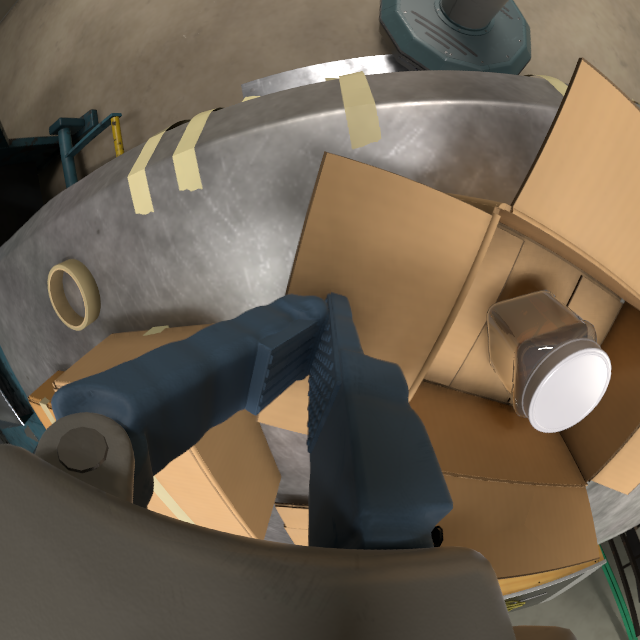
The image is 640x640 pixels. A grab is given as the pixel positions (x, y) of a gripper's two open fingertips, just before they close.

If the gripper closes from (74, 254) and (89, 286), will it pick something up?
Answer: No

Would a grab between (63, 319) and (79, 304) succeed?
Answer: Yes

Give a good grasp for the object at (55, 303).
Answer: [[83, 308], [90, 333]]

